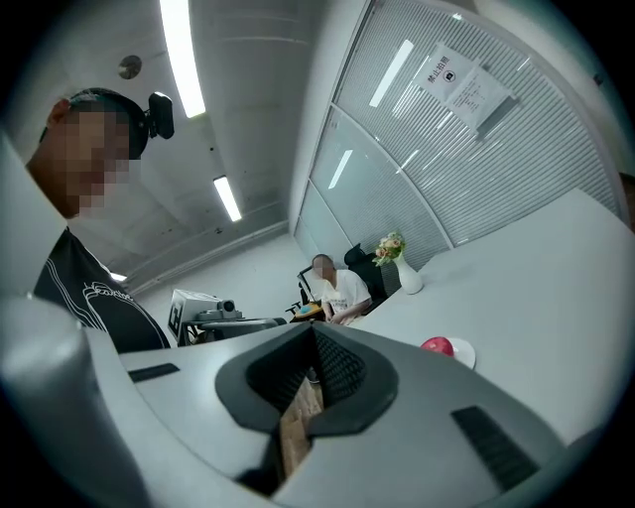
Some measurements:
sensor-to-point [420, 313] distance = 48.1 centimeters.
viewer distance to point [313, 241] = 318.2 centimeters.
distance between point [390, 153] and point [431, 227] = 64.9 centimeters.
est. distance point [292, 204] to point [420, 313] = 325.5 centimeters.
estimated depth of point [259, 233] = 383.6 centimeters.
